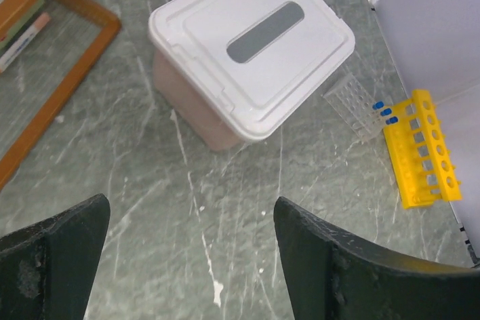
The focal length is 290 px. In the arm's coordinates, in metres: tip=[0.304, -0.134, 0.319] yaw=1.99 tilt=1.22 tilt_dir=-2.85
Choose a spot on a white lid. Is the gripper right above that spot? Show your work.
White lid: at (290, 41)
Spot straight below the gripper: (131, 237)
Error right in the picture: about 0.186 m
Error up in the picture: about 0.271 m
Picture right, in the arm's axes = (cos(yaw), sin(yaw)) = (cos(1.99), sin(1.99)) = (-0.407, 0.913)
Picture up, in the arm's axes = (-sin(yaw), cos(yaw)) = (-0.913, -0.407)
Move = error right * picture right + error up * picture up = 0.186 * (-0.407, 0.913) + 0.271 * (-0.913, -0.407) = (-0.323, 0.060) m
Goal = tip + move = (0.304, -0.134) + (-0.323, 0.060) = (-0.019, -0.074) m
Distance to move = sqrt((-0.323)^2 + 0.060^2) = 0.329 m
Lined up (within 0.02 m)? 0.329 >= 0.02, so no
